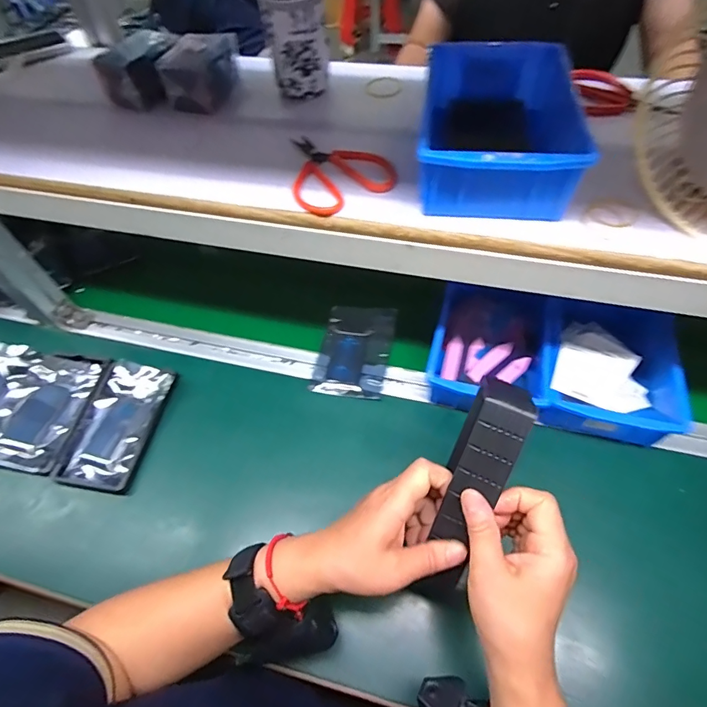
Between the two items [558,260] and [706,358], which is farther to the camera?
[706,358]

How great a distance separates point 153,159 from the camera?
1.800ft

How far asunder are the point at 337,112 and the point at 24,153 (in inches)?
14.65

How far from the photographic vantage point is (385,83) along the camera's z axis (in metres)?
0.522

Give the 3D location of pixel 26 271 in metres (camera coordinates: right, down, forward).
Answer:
(-0.432, -0.108, 0.574)

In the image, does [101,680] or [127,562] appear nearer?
[101,680]

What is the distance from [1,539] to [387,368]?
0.467 meters

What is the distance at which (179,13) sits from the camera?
856 mm

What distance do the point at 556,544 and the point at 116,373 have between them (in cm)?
52.7

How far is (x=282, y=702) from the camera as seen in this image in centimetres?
33.3

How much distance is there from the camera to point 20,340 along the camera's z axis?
0.611 meters

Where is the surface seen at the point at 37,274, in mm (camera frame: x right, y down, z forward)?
(-427, -107, 588)

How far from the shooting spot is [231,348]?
598mm

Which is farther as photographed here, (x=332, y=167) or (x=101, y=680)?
(x=332, y=167)

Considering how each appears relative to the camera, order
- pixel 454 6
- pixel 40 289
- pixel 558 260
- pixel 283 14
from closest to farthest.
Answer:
pixel 558 260
pixel 283 14
pixel 40 289
pixel 454 6

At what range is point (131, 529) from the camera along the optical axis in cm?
47.5

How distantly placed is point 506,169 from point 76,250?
706 millimetres

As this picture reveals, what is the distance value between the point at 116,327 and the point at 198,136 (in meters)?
0.292

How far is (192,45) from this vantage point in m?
0.496

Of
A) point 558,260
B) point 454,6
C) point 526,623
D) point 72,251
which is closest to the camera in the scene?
point 526,623

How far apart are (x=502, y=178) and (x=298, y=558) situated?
0.333m

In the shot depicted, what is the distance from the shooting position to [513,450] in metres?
0.315

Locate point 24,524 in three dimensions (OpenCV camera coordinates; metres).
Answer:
(-0.359, 0.187, 0.473)
